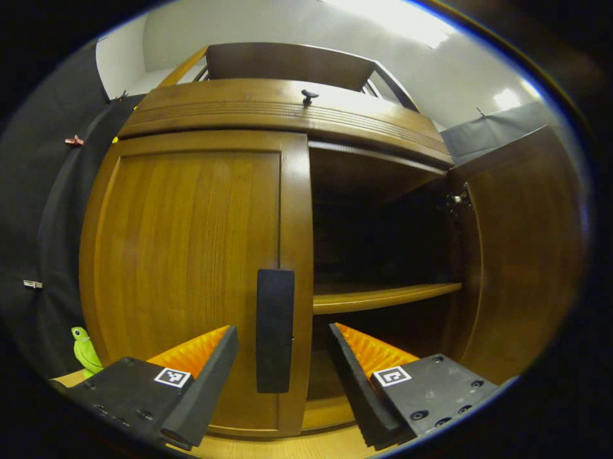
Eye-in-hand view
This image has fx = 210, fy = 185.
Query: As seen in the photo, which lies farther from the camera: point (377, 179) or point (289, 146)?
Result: point (377, 179)
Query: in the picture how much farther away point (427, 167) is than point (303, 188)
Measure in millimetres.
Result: 84
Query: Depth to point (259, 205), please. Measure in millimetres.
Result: 189
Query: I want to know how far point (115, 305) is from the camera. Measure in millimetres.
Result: 129
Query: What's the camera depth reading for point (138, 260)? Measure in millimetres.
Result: 150
